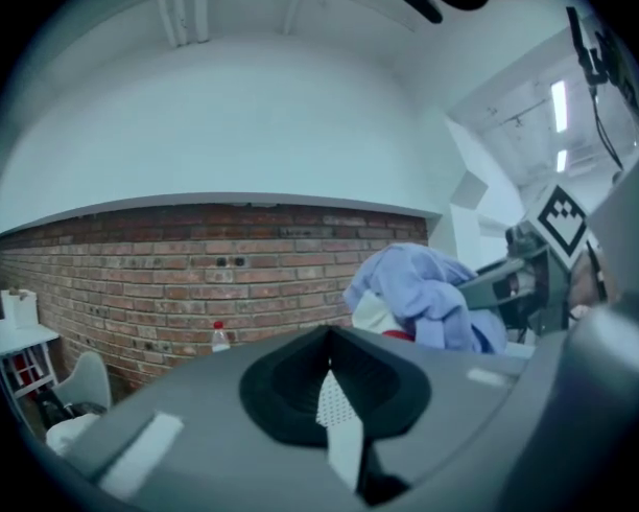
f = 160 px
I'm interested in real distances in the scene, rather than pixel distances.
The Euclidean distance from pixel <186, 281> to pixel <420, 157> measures 1363 mm.
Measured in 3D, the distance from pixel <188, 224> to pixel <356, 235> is 740 mm.
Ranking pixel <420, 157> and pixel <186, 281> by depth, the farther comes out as pixel <420, 157>.
